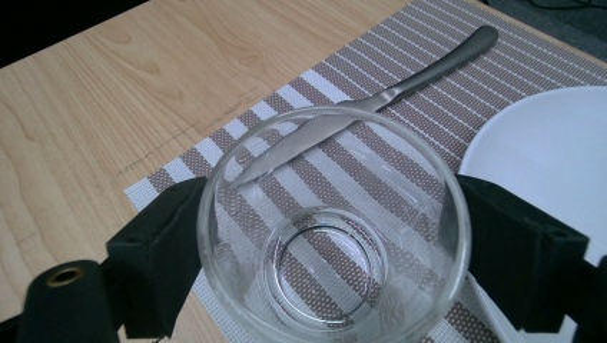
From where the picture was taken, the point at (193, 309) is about 152 mm away.
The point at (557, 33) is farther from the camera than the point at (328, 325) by 1098 mm.
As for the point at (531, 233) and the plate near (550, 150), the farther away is the plate near (550, 150).
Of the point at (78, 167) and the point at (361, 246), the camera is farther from the point at (78, 167).
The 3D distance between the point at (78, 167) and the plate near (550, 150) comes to 288 mm.
